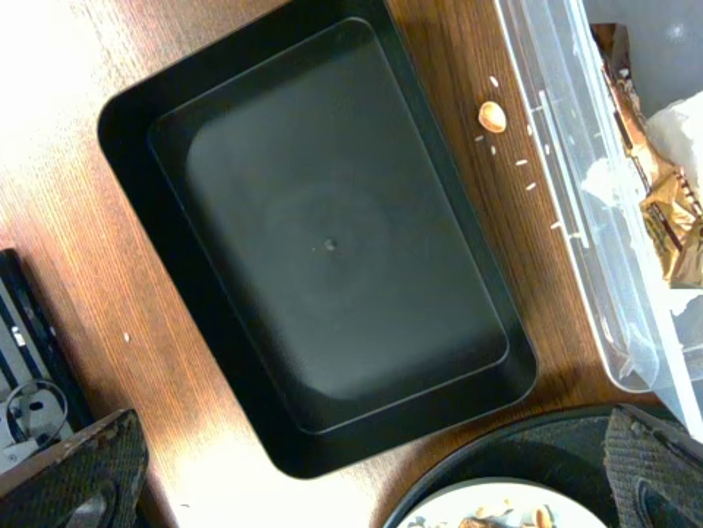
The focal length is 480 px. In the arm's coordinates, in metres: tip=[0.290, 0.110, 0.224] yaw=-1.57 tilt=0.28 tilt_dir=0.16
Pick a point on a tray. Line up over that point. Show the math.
Tray: pixel (276, 147)
Spot straight below the gripper: (393, 253)
Error right in the image ≈ -0.079 m
Error up in the image ≈ 0.070 m
Image right, in the arm's axes = (cos(yaw), sin(yaw)) = (cos(-1.57), sin(-1.57)) = (0.001, -1.000)
Image up, in the arm's axes = (-sin(yaw), cos(yaw)) = (1.000, 0.001)
Move = error right · image right + error up · image up = -0.079 · (0.001, -1.000) + 0.070 · (1.000, 0.001) = (0.070, 0.079) m
Goal = tip + move = (0.290, 0.110) + (0.070, 0.079) = (0.360, 0.189) m
Length of the move = √(0.070² + 0.079²) = 0.106 m
Already lined up (within 0.02 m)? 0.106 ≥ 0.02, so no
